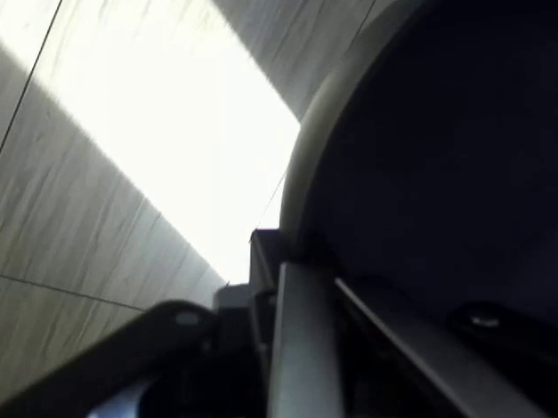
**Question:** Who is nearer to the camera, the spot at pixel x=30, y=2 or the spot at pixel x=225, y=68?
**Answer:** Closer: the spot at pixel x=30, y=2

**Question:** Who is nearer to the camera, the spot at pixel x=37, y=112 or the spot at pixel x=101, y=377?
**Answer:** Closer: the spot at pixel x=101, y=377

**Question:** Who is nearer to the camera, the spot at pixel x=103, y=220 or the spot at pixel x=448, y=362?
**Answer:** Closer: the spot at pixel x=448, y=362

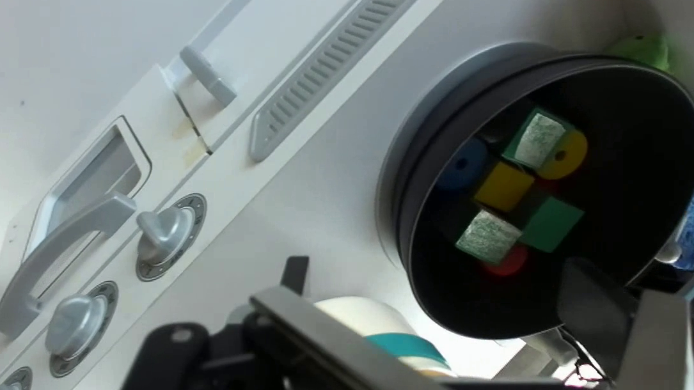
**Question:** Who is nearer to the camera, the spot at pixel x=105, y=366 or the spot at pixel x=296, y=275?
**Answer:** Closer: the spot at pixel x=296, y=275

**Question:** Who is nearer to the camera, the spot at pixel x=510, y=256 or the spot at pixel x=555, y=74?
**Answer:** Closer: the spot at pixel x=555, y=74

**Question:** Who is nearer to the camera, the spot at pixel x=286, y=52 or the spot at pixel x=405, y=94?
**Answer:** Closer: the spot at pixel x=405, y=94

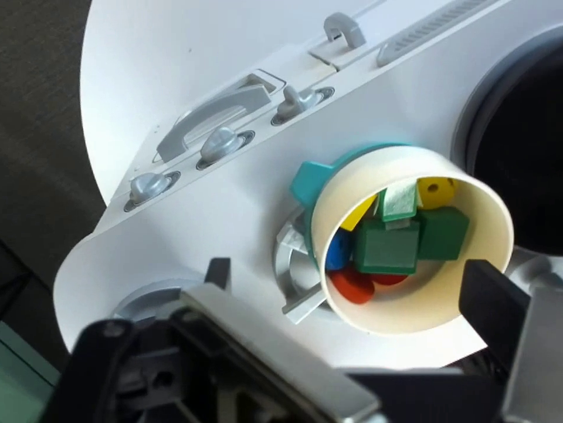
**Question:** Who is nearer to the camera, the spot at pixel x=550, y=129 or the spot at pixel x=71, y=389?
**Answer:** Closer: the spot at pixel x=71, y=389

**Question:** Who is nearer to the camera, the spot at pixel x=30, y=209 or the spot at pixel x=58, y=312?
**Answer:** Closer: the spot at pixel x=58, y=312

**Question:** Who is nearer to the camera, the spot at pixel x=74, y=205 or the spot at pixel x=285, y=286?
**Answer:** Closer: the spot at pixel x=285, y=286

